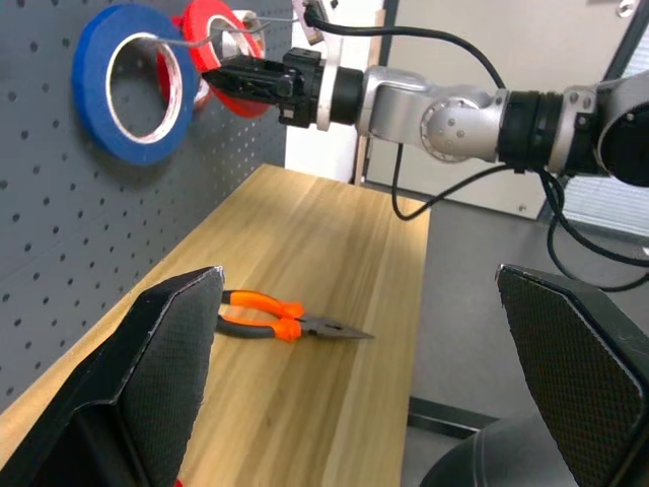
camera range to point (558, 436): 7.6 centimeters
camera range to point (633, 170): 26.9 centimeters
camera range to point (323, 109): 34.3 centimeters
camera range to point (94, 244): 33.1 centimeters
